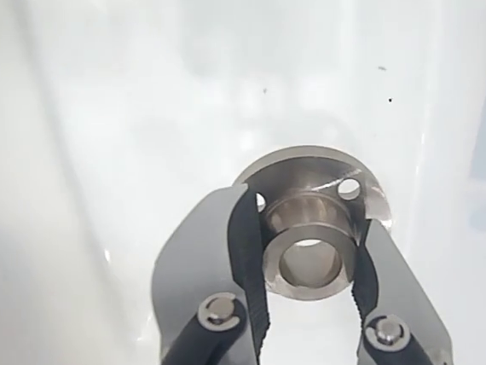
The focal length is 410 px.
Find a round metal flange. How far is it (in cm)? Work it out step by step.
Location: (318, 194)
Edges: (298, 147), (340, 290)
Span in the image = √((340 - 298)² + (290 - 147)²) = 149 px
Real span ≈ 4.8 cm
Depth = focal length · real span / span in the image = 410 · 4.8 / 149 = 13.2 cm
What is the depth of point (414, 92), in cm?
19.3
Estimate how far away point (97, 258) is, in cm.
22.6
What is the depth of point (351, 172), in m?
0.13
